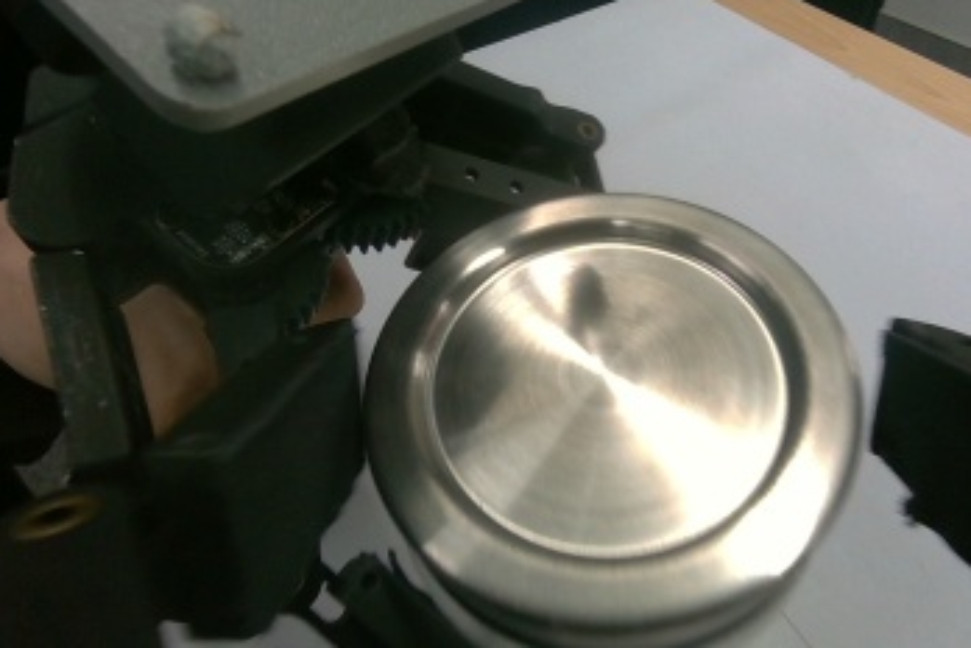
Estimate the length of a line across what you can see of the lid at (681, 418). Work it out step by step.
Physical span ≈ 6.3 cm
Edges: (369, 418), (857, 418)
Apparent span = 857 - 369 = 488 px
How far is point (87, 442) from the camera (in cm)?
8.4
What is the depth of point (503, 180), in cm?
13.1
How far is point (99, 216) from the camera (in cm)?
9.4
